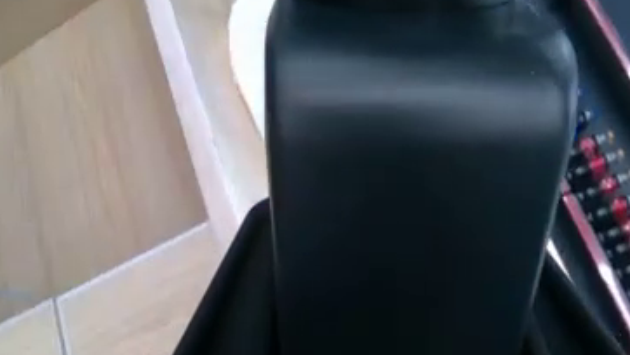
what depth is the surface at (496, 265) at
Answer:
Depth: 0.070 meters.
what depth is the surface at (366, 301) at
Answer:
Depth: 0.074 meters.
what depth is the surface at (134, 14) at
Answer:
Depth: 1.150 meters.
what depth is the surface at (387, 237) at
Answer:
Depth: 0.068 meters.
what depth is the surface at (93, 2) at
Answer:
Depth: 1.151 meters.
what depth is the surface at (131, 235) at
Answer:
Depth: 1.016 meters.
